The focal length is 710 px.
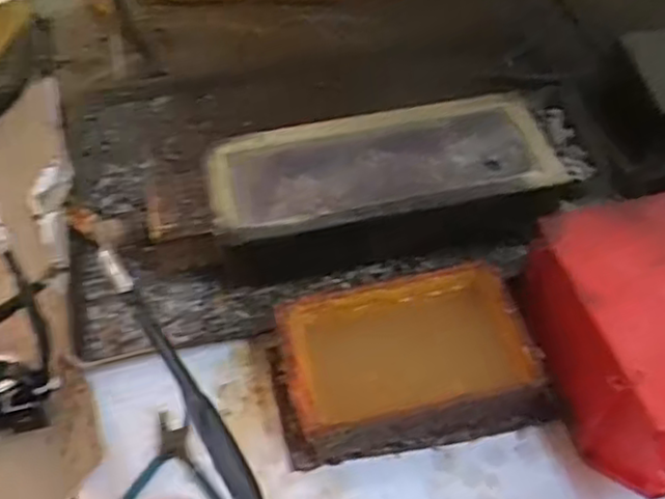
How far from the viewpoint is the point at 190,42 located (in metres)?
1.00

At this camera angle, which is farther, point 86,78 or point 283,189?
point 86,78

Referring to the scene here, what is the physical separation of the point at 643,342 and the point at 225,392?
35.6 centimetres

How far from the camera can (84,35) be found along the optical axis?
3.339 feet

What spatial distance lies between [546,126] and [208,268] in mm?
385

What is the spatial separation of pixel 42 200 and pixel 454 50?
54.0cm

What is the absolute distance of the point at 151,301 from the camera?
0.71 metres

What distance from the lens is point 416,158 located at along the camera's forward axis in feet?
2.21

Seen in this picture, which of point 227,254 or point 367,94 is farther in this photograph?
point 367,94

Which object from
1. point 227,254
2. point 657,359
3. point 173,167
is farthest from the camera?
point 173,167

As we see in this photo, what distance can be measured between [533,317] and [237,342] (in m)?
0.27

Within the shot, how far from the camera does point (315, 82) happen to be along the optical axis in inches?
36.46

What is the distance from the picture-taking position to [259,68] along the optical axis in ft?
3.13

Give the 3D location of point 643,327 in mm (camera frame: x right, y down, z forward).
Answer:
(241, 60, 546)

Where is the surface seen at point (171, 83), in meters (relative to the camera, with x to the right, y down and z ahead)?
(-0.212, -0.219, 0.944)

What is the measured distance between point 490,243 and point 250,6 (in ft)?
1.84

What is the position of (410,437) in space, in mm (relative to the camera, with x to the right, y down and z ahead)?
(65, 157, 595)

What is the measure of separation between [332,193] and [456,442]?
254 millimetres

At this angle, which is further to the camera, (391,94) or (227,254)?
(391,94)

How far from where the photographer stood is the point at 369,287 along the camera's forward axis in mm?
646

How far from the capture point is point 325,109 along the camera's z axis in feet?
3.03

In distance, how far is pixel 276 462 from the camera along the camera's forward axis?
1.964 ft

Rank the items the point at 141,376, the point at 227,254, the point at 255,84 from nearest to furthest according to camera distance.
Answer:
the point at 141,376 < the point at 227,254 < the point at 255,84
